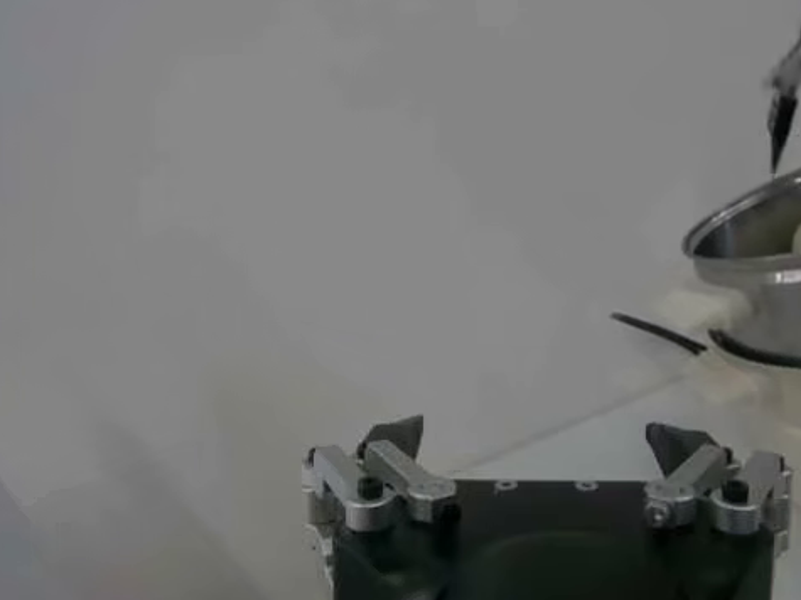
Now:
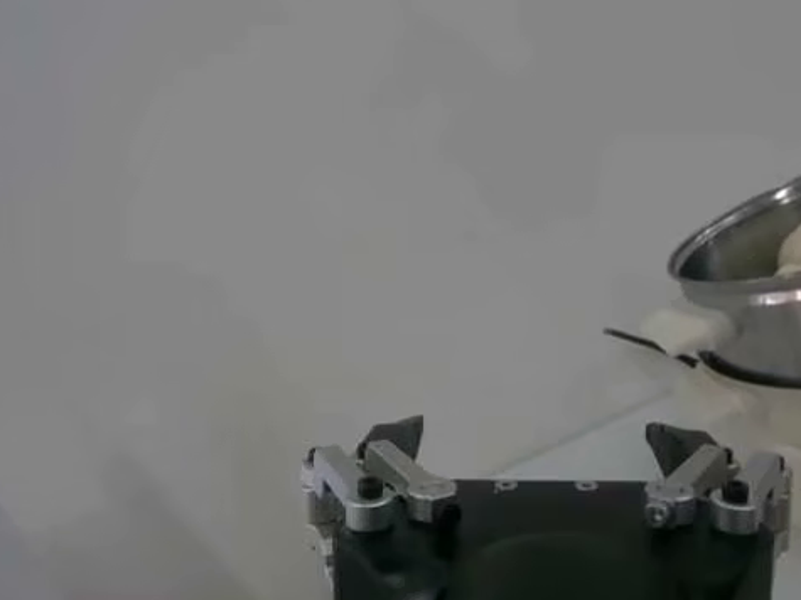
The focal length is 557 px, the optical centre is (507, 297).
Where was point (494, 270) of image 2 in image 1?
[505, 252]
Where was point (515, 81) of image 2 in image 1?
[530, 61]
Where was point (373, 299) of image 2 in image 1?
[382, 277]
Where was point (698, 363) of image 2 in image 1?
[708, 347]
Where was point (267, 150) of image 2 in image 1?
[279, 125]
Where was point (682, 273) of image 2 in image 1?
[697, 253]
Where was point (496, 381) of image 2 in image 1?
[503, 364]
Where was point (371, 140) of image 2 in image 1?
[384, 117]
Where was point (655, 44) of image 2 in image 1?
[673, 27]
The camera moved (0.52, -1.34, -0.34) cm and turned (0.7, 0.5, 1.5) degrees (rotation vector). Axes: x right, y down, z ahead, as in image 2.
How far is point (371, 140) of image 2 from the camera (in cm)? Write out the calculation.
Same point in image 1: (384, 117)
Lens distortion: small
Without the rotation = (384, 117) rotated by (-0.7, -0.5, -1.5) degrees = (375, 127)
Shift in y = 127 − 140 = -13 px
Pixels from centre = 127 − 297 = -170 px
Depth = (focal length × move down − pixels from centre × move ahead) ÷ shift = (557 × (-1.34) − (-170) × (-0.34)) ÷ (-13) = (-746.38 − 57.8) ÷ (-13) = -804.18 ÷ (-13) = 61.9 cm
